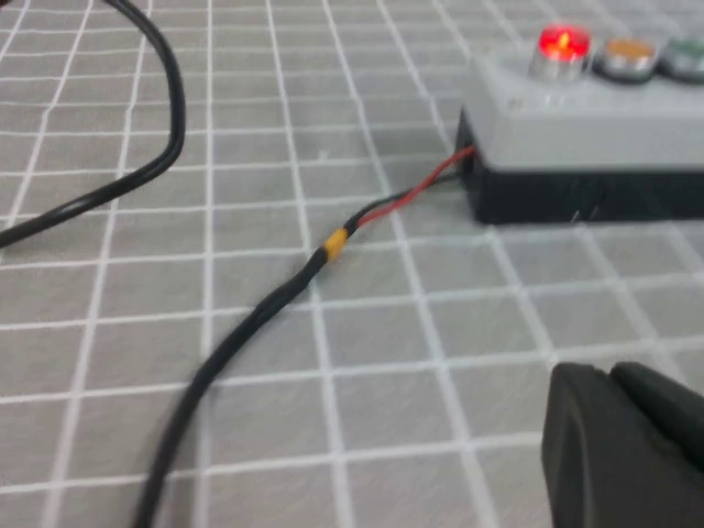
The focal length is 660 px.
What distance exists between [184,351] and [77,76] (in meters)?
0.273

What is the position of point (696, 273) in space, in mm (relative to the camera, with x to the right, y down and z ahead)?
(172, 0, 330)

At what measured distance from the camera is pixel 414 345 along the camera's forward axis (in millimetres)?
288

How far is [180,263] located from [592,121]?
0.676 ft

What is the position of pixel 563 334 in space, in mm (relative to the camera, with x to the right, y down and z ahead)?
(97, 28, 296)

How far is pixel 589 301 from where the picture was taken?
313mm

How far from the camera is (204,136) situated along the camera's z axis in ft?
1.345

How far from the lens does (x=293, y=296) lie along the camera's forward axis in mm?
303

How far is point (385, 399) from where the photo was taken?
0.266 metres

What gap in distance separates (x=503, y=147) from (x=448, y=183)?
0.207ft

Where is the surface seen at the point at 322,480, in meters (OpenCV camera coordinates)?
(-0.008, 0.074, 0.238)

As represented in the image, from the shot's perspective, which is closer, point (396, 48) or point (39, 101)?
point (39, 101)

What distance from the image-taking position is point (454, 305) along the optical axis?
1.009ft

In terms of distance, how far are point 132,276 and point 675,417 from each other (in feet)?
0.866

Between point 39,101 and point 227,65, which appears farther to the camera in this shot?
point 227,65

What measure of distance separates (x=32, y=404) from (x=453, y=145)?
275mm

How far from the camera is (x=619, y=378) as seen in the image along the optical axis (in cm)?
10.8

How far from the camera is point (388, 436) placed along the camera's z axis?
25.3 cm

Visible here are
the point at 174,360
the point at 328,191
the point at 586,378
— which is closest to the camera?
the point at 586,378

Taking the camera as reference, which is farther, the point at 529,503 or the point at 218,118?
the point at 218,118

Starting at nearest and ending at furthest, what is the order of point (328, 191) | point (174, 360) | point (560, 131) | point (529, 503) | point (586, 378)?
point (586, 378), point (529, 503), point (174, 360), point (560, 131), point (328, 191)

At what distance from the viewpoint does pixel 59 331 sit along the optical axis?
28.6 centimetres

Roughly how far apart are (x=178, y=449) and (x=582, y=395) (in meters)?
0.178
